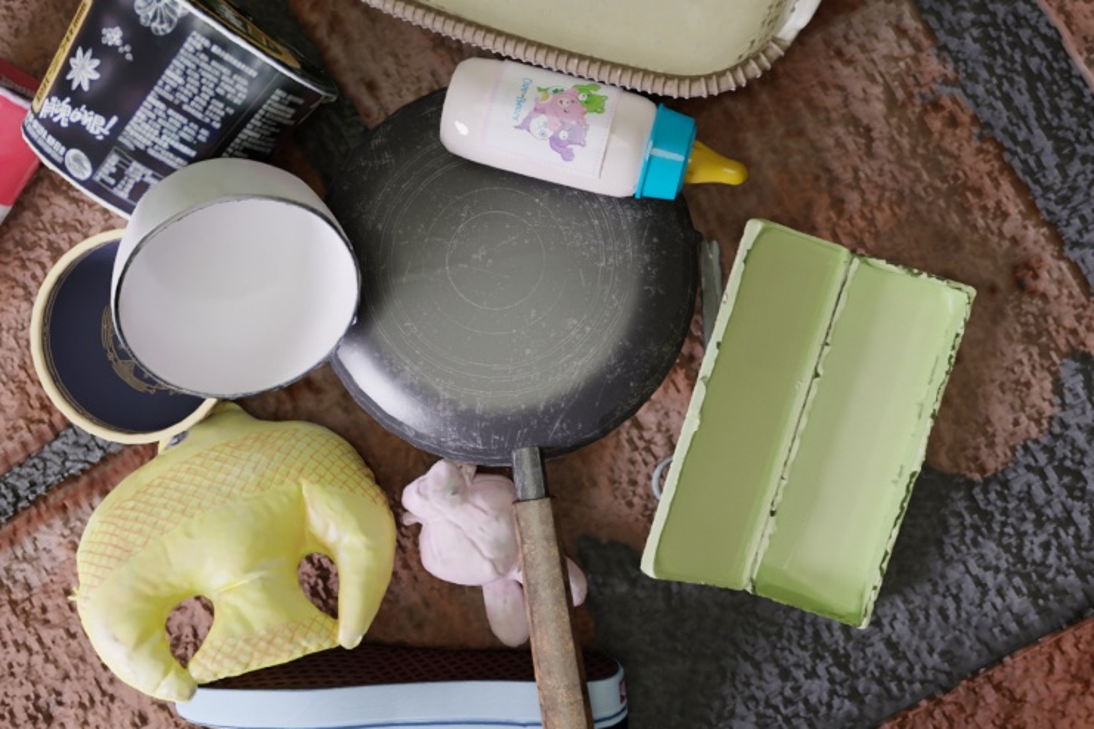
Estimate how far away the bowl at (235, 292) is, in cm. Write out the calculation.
Edges: (111, 278), (359, 278)
True size ≈ 11.8 cm
Size in pixels = 359 - 111 = 248 px
Focal length ≈ 1350 px
Distance = focal length × true size / size in pixels = 1350 × 11.8 / 248 = 64.2 cm
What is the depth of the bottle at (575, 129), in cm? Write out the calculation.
Edges: (443, 98), (746, 176)
True size ≈ 14.8 cm
Size in pixels = √((746 - 443)² + (176 - 98)²) = 313 px
Distance = focal length × true size / size in pixels = 1350 × 14.8 / 313 = 63.8 cm
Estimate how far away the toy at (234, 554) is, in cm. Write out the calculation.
Edges: (75, 556), (395, 556)
True size ≈ 16.9 cm
Size in pixels = 395 - 75 = 320 px
Distance = focal length × true size / size in pixels = 1350 × 16.9 / 320 = 71.3 cm
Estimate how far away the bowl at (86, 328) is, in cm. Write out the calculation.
Edges: (64, 253), (168, 438)
True size ≈ 11.5 cm
Size in pixels = √((168 - 64)² + (438 - 253)²) = 212 px
Distance = focal length × true size / size in pixels = 1350 × 11.5 / 212 = 73.2 cm
